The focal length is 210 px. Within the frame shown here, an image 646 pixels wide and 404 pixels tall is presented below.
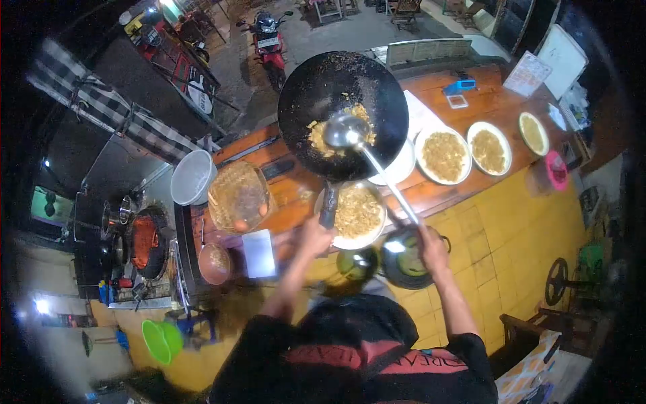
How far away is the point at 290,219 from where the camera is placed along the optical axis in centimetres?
67.1

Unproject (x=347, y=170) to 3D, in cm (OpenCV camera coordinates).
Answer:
(8.0, -8.2, 58.2)

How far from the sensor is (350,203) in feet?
2.040

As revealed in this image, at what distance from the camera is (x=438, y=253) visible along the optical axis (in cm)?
44.3

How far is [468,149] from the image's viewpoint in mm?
582

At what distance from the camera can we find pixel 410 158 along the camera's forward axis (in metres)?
0.616

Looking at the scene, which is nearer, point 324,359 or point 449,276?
point 324,359

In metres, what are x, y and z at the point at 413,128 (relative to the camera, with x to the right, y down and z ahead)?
(0.338, -0.254, 0.653)

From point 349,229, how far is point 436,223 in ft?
3.078

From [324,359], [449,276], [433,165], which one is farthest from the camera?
[433,165]

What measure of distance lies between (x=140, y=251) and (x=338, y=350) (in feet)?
4.505

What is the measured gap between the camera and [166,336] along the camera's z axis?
2.588 ft

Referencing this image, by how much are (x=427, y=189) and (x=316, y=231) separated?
0.393m

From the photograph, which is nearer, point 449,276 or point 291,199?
point 449,276

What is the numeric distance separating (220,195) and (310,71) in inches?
20.76

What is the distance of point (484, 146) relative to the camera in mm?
571

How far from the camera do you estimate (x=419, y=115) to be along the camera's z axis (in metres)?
0.668

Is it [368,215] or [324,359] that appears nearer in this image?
[324,359]

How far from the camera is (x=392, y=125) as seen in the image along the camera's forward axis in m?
0.547

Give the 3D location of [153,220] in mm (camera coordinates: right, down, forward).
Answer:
(-992, 127, 943)

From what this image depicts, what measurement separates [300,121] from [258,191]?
0.300 meters

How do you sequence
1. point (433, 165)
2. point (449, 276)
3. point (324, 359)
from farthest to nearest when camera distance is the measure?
1. point (433, 165)
2. point (449, 276)
3. point (324, 359)

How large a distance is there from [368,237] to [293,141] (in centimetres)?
35.4
